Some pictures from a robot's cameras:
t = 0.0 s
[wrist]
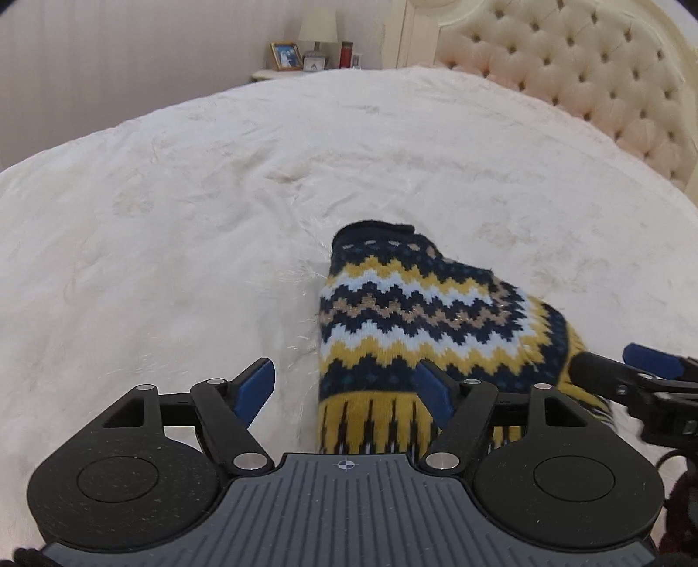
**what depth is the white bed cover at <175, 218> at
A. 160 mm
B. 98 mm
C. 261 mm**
C. 261 mm

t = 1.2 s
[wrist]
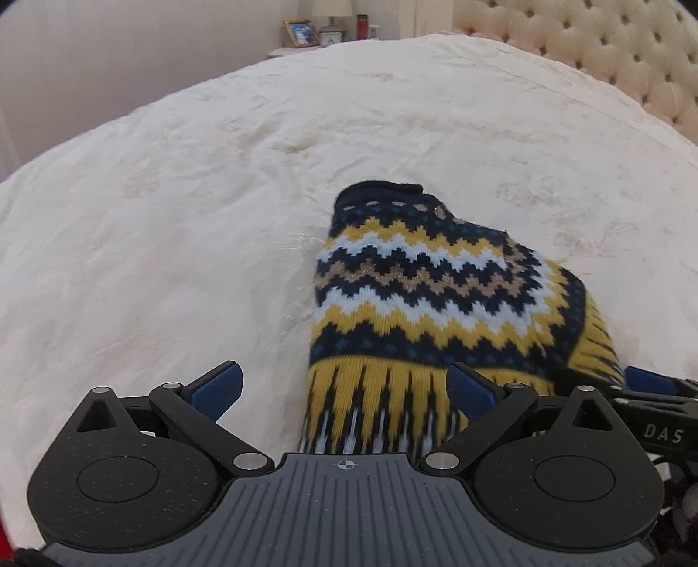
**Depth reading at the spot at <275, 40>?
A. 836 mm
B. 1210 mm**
B. 1210 mm

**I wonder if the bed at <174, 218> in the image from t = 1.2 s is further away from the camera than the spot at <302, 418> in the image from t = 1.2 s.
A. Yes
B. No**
A. Yes

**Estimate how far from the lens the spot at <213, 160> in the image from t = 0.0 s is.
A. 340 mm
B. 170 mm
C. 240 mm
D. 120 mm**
A. 340 mm

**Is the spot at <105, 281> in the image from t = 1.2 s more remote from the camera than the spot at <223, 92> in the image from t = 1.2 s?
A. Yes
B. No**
B. No

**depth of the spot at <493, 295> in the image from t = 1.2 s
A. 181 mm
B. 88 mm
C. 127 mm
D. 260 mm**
A. 181 mm

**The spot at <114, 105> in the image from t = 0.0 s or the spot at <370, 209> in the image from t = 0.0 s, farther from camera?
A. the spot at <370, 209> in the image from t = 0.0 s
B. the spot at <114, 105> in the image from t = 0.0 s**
B. the spot at <114, 105> in the image from t = 0.0 s

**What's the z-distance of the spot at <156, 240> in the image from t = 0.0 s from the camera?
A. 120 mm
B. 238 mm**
B. 238 mm

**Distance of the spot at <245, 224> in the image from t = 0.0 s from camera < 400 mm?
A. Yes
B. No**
A. Yes

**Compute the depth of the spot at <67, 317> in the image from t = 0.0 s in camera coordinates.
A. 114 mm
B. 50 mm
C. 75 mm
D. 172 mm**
D. 172 mm

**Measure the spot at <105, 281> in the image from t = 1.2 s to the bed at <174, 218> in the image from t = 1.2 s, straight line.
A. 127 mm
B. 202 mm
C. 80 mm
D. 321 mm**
C. 80 mm

